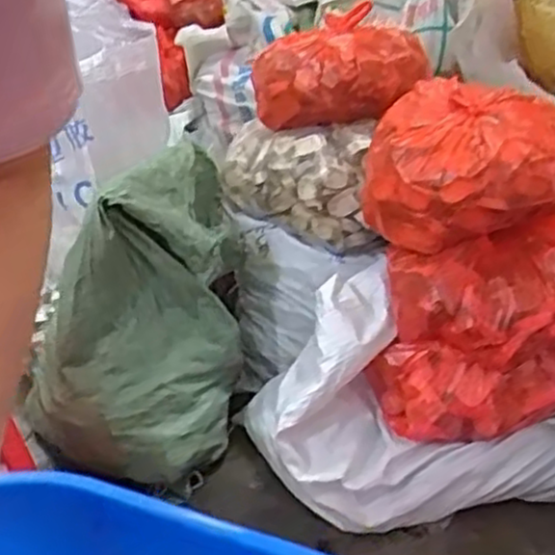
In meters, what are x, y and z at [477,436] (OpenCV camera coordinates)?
(0.293, 0.234, 1.123)

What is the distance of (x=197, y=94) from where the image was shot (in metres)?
2.276

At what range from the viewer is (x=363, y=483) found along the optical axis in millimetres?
1078

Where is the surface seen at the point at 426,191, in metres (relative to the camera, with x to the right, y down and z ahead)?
(0.206, -0.120, 1.046)

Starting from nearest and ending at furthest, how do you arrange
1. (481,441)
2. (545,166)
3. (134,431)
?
(545,166) → (481,441) → (134,431)

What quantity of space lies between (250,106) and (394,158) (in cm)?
109.1

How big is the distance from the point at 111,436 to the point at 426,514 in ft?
1.688

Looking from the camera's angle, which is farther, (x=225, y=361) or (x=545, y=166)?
(x=225, y=361)

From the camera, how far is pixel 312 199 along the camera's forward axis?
1260mm

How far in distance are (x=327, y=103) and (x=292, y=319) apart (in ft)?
1.273

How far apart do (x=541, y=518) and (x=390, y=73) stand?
744 mm

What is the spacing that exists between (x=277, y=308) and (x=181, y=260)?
0.761ft

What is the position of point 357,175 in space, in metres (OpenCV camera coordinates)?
(0.131, -0.167, 1.230)

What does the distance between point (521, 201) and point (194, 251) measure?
509mm

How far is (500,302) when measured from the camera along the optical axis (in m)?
1.047

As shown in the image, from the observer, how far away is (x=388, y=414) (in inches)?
46.38

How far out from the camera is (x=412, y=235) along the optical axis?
3.548 ft

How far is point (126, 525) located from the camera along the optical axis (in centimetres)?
43.1

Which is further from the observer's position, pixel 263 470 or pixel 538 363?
pixel 263 470

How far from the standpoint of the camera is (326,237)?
1.264m

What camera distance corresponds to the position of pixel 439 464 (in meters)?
1.140

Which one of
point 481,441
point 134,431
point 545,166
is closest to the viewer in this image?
point 545,166

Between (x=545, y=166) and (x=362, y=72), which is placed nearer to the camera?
(x=545, y=166)
